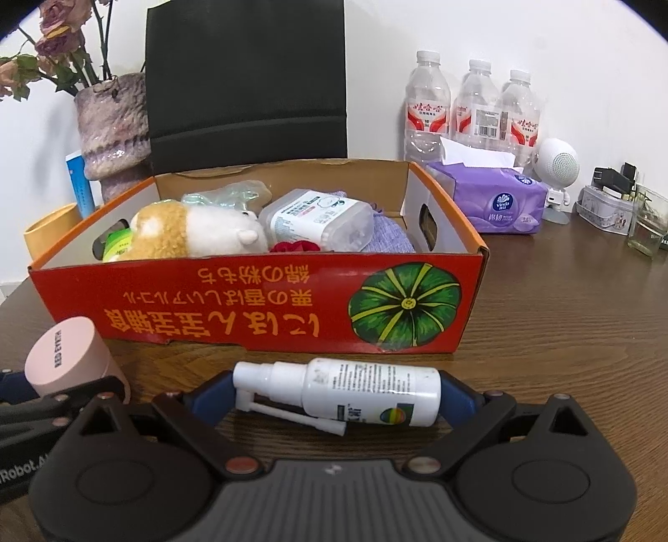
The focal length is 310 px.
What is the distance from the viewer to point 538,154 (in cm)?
36.5

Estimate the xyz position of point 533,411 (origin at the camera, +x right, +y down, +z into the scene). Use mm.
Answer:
(61, 34, 76)

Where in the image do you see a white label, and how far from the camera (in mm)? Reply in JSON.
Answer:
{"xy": [322, 219], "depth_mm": 237}

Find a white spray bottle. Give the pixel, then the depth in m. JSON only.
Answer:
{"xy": [338, 392], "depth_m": 0.120}

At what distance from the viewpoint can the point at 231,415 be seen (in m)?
0.149

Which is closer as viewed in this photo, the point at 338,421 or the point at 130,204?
the point at 338,421

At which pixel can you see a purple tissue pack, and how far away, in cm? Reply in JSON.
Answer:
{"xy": [493, 200], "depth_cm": 30.2}

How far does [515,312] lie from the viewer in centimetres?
21.6

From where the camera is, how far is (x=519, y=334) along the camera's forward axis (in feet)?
0.639

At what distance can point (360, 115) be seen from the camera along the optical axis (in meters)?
0.401

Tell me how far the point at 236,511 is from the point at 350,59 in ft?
1.614

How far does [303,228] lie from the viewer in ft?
0.779

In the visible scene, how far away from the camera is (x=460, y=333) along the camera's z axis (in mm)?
171

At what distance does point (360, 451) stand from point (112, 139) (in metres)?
0.469

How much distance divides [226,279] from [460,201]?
260mm

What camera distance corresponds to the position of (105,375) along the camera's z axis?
13.0 cm

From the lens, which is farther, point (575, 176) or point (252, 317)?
point (575, 176)

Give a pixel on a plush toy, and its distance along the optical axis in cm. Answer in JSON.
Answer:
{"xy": [196, 234], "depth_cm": 22.1}

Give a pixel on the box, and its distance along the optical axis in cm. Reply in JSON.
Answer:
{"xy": [259, 304], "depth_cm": 16.4}

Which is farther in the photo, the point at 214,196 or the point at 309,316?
the point at 214,196

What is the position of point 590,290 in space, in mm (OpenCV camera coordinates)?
(263, -11, 237)

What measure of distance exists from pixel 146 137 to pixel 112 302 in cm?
33.0

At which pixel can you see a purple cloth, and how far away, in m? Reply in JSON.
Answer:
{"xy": [388, 238], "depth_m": 0.255}
